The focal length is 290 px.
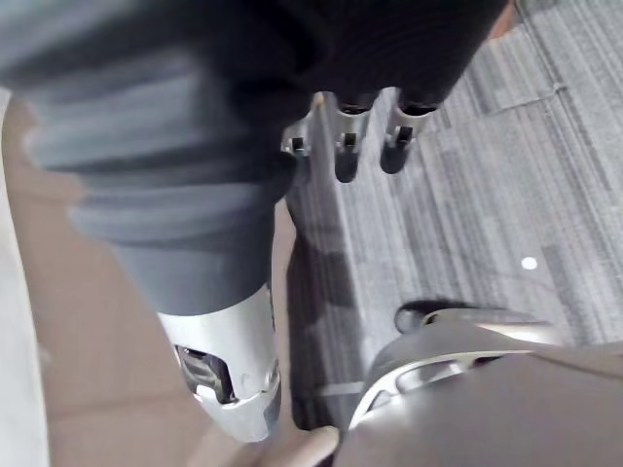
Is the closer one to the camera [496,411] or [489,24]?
[489,24]

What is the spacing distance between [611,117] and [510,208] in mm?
264

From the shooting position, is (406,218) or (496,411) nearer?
(496,411)

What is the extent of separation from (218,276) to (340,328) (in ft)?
1.824

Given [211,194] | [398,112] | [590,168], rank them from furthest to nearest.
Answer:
[590,168] → [398,112] → [211,194]

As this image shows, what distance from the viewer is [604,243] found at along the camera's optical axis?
50.9 centimetres

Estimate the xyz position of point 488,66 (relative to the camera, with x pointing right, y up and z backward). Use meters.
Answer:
(0.401, 0.389, -0.634)

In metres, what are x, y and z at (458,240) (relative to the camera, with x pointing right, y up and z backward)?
(0.303, 0.009, -0.574)

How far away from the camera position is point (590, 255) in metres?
0.512

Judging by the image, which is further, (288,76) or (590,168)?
(590,168)

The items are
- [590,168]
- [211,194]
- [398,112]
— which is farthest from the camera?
[590,168]

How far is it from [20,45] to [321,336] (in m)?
0.611

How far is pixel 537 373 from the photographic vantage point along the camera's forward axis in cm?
13.9

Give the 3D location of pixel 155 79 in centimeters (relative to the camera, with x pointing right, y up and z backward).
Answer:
(-2.4, 2.6, -4.7)

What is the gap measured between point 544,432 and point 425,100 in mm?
121

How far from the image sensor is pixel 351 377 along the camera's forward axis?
56.9cm

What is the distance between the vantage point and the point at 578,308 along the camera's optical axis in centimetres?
49.8

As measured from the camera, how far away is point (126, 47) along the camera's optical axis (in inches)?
1.64

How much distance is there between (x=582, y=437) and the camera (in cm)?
9.5

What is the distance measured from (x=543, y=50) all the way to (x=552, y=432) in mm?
814

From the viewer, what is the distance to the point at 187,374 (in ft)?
0.276

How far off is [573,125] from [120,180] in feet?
2.582

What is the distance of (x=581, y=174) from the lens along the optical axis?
0.542 meters
